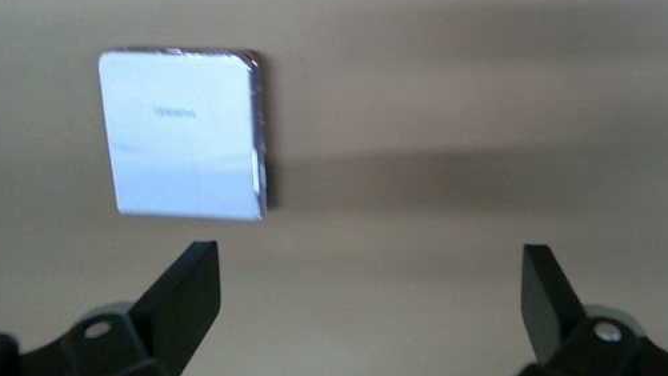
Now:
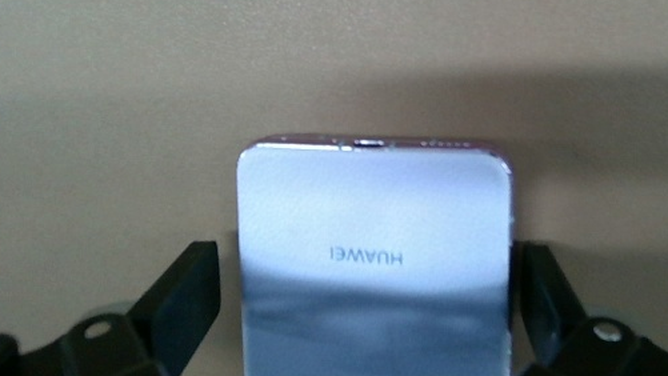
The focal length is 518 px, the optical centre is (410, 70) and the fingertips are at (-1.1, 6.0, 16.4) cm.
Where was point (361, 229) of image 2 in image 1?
[171, 99]
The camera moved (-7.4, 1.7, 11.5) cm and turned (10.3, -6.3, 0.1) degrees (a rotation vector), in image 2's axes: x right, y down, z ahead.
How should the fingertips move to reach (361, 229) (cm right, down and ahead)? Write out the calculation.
Match in image 1: (171, 99)
Lens distortion: small
With the camera's turn undone = (171, 99) rotated by (-10.3, 6.3, -0.1) degrees = (232, 191)
Parallax in x = 232 − 361 = -129 px
Pixels from centre = 232 − 410 = -178 px
Depth = (focal length × move right − pixels from centre × move ahead) ÷ parallax = (518 × (-7.4) − (-178) × 11.5) ÷ (-129) = (-3833.2 − (-2047)) ÷ (-129) = -1786.2 ÷ (-129) = 13.8 cm
Right of the camera = (x − centre x) × depth ÷ focal length = (361 − 410) × 13.8 ÷ 518 = -1.3 cm
Down from the camera = (y − centre y) × depth ÷ focal length = (229 − 70) × 13.8 ÷ 518 = 4.2 cm
From the fingertips = (right, down, depth) − fingertips = (-1.3, 4.2, 13.8) − (-1.1, 6.0, 16.4) = (-0.2, -1.8, -2.6) cm
Between the fingers? no
